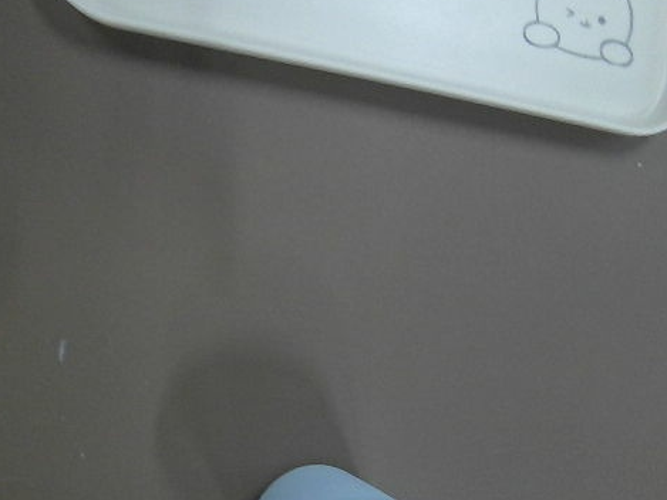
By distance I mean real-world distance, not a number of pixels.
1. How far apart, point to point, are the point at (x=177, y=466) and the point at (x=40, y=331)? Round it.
Approximately 8 cm
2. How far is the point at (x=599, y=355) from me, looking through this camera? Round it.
Approximately 33 cm
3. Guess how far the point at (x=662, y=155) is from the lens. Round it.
Approximately 34 cm
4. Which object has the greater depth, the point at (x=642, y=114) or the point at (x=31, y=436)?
The point at (x=642, y=114)
